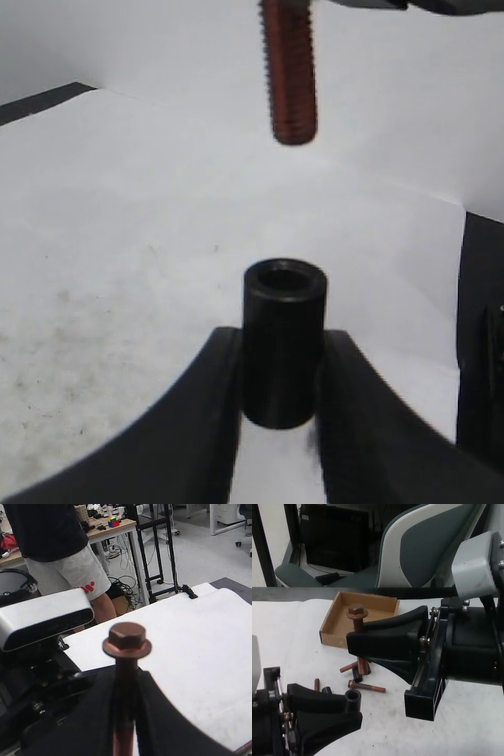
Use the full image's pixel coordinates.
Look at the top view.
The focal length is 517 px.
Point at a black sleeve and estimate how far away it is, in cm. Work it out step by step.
Location: (285, 341)
Edges: (279, 430), (286, 259)
Apparent size = √((286 − 279)² + (430 − 259)²) = 171 px
True size ≈ 3.8 cm
Distance = focal length × true size ÷ apparent size = 517 × 3.8 ÷ 171 = 11.5 cm
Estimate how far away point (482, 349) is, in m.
0.47
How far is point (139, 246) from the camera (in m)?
0.51
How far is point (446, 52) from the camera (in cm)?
63.3
